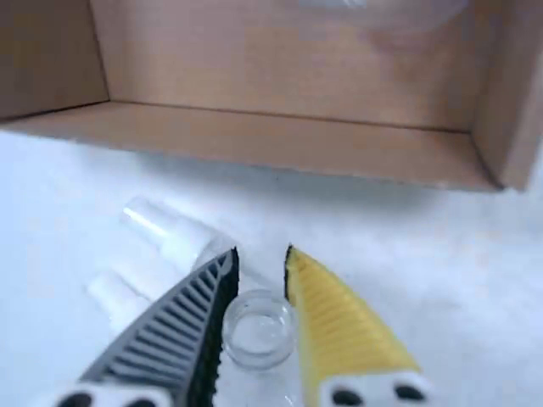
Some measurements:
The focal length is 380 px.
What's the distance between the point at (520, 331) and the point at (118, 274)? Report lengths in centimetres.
20.3 cm.
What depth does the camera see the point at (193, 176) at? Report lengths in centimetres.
18.0 cm.
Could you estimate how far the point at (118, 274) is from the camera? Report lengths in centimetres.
22.9 cm.
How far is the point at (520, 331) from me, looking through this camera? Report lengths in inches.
5.7 in.
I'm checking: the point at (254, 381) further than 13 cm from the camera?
Yes.
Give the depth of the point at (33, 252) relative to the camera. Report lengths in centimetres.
25.8 cm.
